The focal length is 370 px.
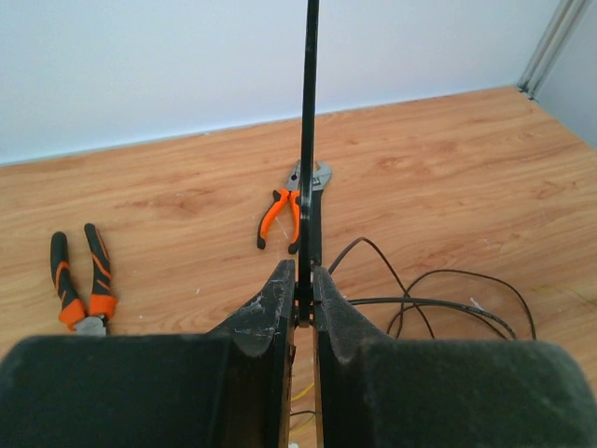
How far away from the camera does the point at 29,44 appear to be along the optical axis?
455 mm

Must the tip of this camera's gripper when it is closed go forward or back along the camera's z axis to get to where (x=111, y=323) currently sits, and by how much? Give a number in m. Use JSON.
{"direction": "forward", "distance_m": 0.236}

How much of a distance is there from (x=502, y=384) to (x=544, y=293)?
1.594 ft

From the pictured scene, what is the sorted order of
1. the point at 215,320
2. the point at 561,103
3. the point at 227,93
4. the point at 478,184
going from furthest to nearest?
the point at 561,103, the point at 227,93, the point at 478,184, the point at 215,320

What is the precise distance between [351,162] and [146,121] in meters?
0.33

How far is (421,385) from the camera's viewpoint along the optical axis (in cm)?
3.1

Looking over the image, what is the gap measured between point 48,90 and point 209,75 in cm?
22.2

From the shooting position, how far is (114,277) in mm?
422

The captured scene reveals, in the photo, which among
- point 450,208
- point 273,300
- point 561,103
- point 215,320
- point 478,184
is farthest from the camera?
point 561,103

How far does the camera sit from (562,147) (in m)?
0.62

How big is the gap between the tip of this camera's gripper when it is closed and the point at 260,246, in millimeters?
304

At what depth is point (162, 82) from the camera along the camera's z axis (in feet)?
1.78

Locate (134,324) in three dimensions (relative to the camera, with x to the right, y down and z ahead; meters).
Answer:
(-0.181, 0.104, 0.387)

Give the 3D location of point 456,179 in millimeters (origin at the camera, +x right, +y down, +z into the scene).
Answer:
(233, -73, 554)

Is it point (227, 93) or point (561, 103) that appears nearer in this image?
point (227, 93)

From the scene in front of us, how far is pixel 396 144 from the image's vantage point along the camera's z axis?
0.60m

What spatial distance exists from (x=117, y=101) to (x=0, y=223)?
0.750 feet

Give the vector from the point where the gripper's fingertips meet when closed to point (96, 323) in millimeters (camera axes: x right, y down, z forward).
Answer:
(-211, 79, 219)

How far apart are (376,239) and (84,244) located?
36.9 cm

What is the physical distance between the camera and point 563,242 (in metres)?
0.48

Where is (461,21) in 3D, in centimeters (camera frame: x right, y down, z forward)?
(27.2, -35.5, 62.3)

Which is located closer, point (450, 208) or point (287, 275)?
point (287, 275)

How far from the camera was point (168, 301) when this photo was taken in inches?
15.93

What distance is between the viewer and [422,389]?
3.1 cm

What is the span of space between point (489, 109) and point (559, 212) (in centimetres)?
26.4

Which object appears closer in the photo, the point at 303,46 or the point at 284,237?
the point at 284,237

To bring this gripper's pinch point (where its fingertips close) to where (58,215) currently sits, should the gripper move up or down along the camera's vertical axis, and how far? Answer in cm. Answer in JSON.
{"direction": "up", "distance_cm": 3.5}
